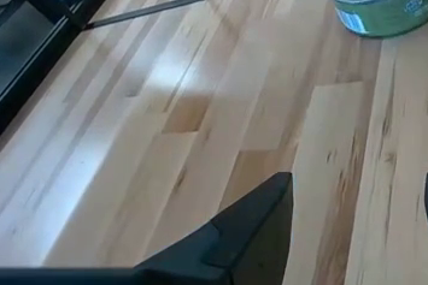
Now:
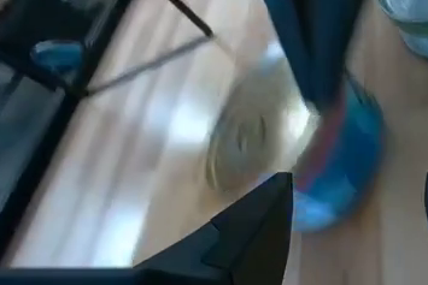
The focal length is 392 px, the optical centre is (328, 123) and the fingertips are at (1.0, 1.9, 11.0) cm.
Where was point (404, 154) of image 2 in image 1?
[321, 107]
